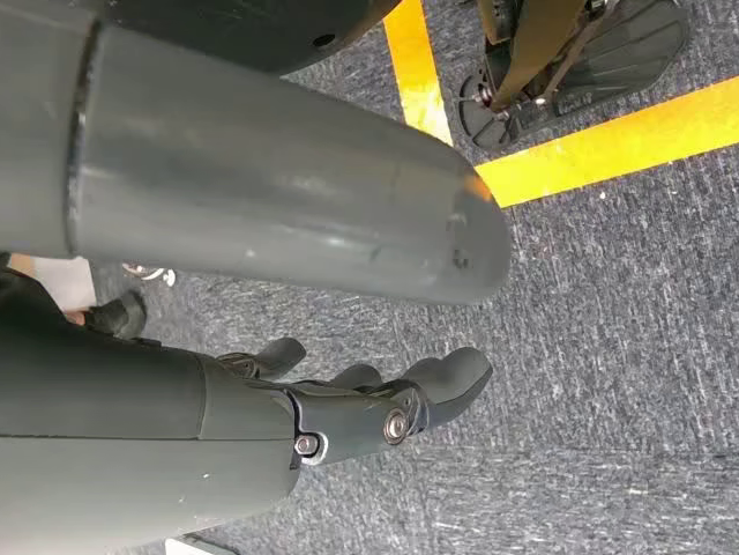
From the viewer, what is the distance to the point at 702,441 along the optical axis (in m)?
0.500

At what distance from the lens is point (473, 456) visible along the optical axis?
0.617 meters

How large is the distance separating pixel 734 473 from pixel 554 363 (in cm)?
18.9

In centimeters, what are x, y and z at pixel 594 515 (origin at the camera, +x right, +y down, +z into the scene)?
(24.9, 26.4, 55.3)

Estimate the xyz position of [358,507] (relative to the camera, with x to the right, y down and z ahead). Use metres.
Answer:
(-0.016, 0.327, 0.703)

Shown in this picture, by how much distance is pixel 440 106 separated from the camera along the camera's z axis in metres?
0.606

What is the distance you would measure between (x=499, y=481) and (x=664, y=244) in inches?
12.92

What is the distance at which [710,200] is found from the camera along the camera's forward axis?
0.481 metres

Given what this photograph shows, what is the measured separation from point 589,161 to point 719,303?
18.6 cm

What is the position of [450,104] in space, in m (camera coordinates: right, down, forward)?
(0.097, -0.206, 0.599)

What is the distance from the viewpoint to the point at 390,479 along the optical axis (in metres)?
0.675

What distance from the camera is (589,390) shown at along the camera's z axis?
1.799 feet

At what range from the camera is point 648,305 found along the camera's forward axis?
0.516 m

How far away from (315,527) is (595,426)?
43.7 centimetres

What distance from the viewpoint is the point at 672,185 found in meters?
0.493

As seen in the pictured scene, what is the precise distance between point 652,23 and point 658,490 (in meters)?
0.460

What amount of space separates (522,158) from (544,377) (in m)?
0.247

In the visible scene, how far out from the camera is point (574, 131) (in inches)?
20.81
